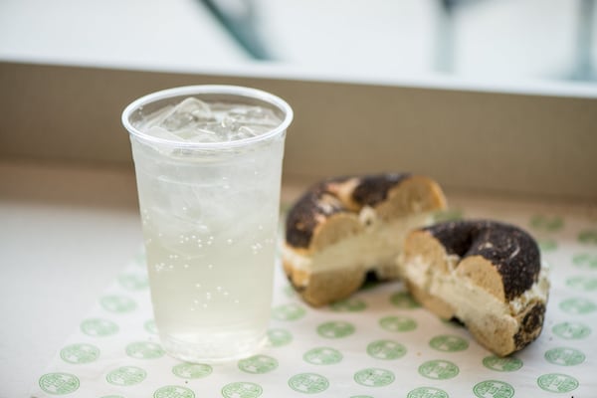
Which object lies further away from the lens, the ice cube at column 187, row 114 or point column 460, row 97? point column 460, row 97
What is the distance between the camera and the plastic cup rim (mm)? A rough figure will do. 745 millimetres
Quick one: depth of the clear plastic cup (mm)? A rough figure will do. 697 millimetres
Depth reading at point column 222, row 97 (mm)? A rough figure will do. 748 millimetres
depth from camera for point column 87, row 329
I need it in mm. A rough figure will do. 758 millimetres
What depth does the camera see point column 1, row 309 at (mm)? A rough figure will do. 776 millimetres
